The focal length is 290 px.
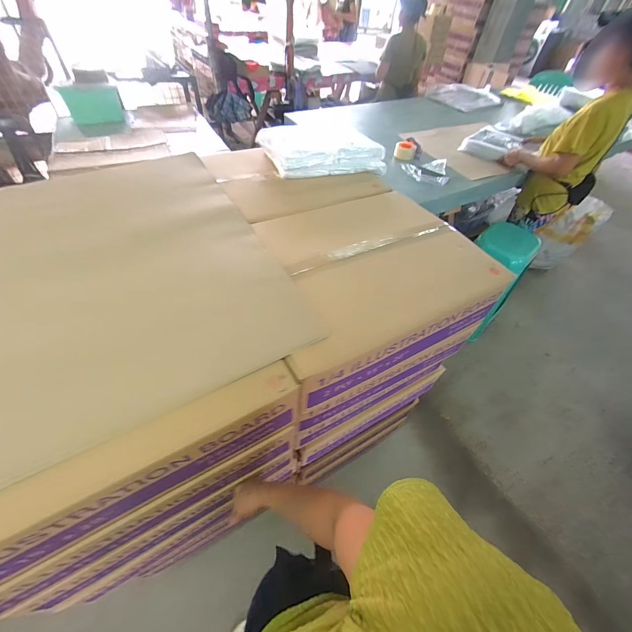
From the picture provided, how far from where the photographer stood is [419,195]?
1.485m

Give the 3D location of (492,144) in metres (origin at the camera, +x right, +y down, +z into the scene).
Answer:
(1.055, -1.026, 1.756)

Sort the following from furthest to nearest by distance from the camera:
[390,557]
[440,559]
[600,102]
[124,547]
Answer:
[600,102], [124,547], [390,557], [440,559]

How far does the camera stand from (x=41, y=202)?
0.622 metres

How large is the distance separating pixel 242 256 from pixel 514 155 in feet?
6.001

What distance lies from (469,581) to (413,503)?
2.33 inches

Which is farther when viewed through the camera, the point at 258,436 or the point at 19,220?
the point at 19,220

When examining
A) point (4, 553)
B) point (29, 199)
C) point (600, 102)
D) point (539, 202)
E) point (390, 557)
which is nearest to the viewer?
point (390, 557)

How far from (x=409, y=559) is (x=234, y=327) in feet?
1.989

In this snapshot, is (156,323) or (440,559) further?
(156,323)

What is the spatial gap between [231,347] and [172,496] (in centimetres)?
32.6

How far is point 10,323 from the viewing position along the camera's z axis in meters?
0.534

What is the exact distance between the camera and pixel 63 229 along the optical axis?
61.2cm

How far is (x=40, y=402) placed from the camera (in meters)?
0.562

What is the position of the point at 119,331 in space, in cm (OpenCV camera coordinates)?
(-44.4, 3.5, 66.1)

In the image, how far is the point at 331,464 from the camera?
1.147m

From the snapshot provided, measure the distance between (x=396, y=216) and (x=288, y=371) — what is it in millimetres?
539

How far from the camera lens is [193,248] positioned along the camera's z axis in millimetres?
676

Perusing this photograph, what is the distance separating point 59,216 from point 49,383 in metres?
0.346

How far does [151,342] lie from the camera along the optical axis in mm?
691

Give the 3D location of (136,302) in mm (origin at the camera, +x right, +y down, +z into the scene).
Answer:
(-411, -31, 671)

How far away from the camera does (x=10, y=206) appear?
58.9 centimetres

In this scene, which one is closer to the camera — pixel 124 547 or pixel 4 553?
pixel 4 553
